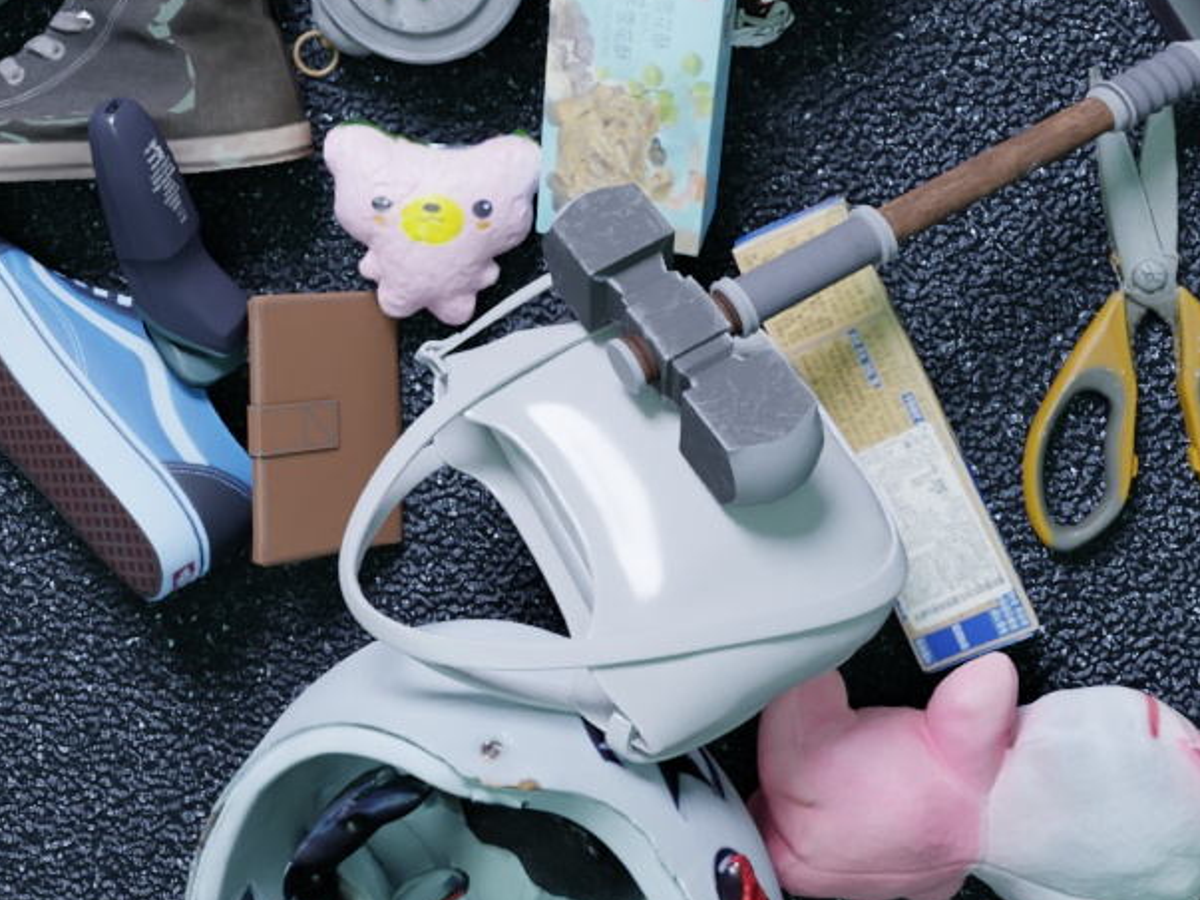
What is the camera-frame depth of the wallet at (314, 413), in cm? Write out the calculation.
Edge pixels: (319, 293), (319, 558)
Actual span across the view: about 12.2 cm
Span in the image = 558 - 293 = 265 px
Focal length: about 1830 px
Depth = focal length * actual span / span in the image = 1830 * 12.2 / 265 = 84.2 cm
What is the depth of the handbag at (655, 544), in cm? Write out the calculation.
Edge pixels: (394, 444), (860, 648)
Actual span across the view: about 20.9 cm
Span in the image = sqrt((860 - 394)^2 + (648 - 444)^2) = 509 px
Depth = focal length * actual span / span in the image = 1830 * 20.9 / 509 = 75.1 cm
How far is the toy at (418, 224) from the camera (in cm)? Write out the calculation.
Edge pixels: (322, 156), (541, 156)
Actual span across the view: about 10.1 cm
Span in the image = 541 - 322 = 219 px
Depth = focal length * actual span / span in the image = 1830 * 10.1 / 219 = 84.4 cm
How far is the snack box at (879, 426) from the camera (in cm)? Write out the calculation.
Edge pixels: (783, 218), (984, 654)
Actual span across the view: about 21.4 cm
Span in the image = sqrt((984 - 783)^2 + (654 - 218)^2) = 480 px
Depth = focal length * actual span / span in the image = 1830 * 21.4 / 480 = 81.6 cm
